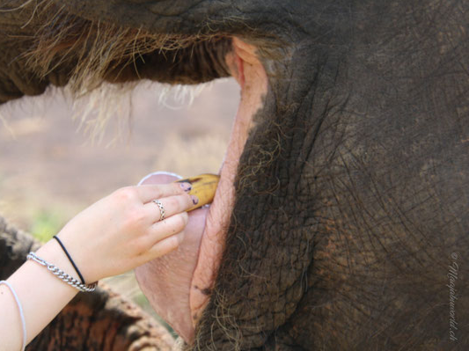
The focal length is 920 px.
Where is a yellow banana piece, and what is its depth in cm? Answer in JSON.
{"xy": [201, 188], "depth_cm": 88.4}
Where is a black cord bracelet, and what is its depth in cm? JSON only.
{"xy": [69, 259], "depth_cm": 81.7}
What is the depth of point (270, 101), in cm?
82.6
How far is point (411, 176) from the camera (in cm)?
79.5
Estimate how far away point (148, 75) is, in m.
0.957
